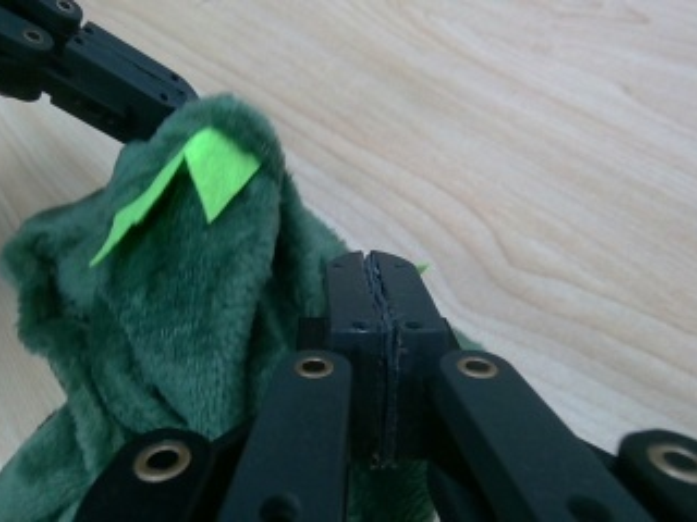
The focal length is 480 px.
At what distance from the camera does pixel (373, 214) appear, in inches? 8.0 in
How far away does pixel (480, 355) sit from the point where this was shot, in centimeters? 7.5 cm
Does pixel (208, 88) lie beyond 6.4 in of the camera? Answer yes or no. yes
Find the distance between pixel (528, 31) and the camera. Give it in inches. 10.0 in
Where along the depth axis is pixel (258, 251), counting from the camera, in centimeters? 10.0 cm
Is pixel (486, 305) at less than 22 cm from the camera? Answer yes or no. yes
